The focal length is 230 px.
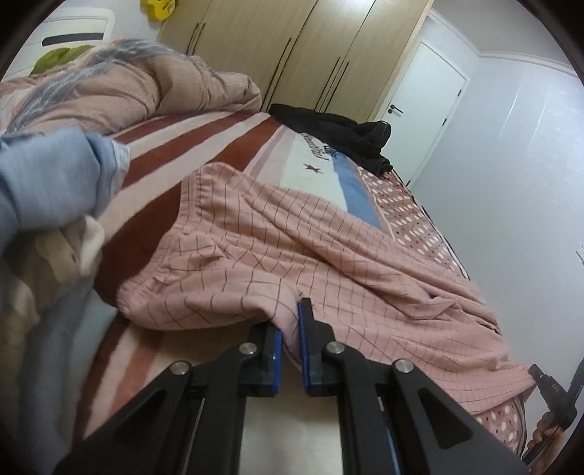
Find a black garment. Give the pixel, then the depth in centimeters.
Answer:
(344, 135), 79.7 centimeters

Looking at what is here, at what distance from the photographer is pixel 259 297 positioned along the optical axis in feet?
0.342

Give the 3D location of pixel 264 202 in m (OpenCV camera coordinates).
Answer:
(-0.032, -0.054, 0.276)

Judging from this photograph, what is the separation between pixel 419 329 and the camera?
21.5 cm

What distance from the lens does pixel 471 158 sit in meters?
1.549

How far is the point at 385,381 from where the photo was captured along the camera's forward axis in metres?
0.062

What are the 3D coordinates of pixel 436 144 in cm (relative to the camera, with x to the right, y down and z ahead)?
(179.9, -124.6, 211.5)

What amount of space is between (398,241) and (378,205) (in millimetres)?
144

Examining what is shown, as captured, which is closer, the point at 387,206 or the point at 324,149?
the point at 387,206

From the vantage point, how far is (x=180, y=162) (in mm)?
357

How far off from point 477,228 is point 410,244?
5.483 feet

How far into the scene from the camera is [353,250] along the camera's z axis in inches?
10.96

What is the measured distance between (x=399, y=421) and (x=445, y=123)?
3.052 m

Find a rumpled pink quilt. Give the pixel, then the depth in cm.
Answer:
[153,87], 45.1 cm

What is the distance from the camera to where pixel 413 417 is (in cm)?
4.0

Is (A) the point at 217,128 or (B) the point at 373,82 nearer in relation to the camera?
(A) the point at 217,128

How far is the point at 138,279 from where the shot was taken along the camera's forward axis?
15.7cm

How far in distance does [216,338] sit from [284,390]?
0.065m

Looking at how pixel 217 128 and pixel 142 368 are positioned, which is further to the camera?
pixel 217 128
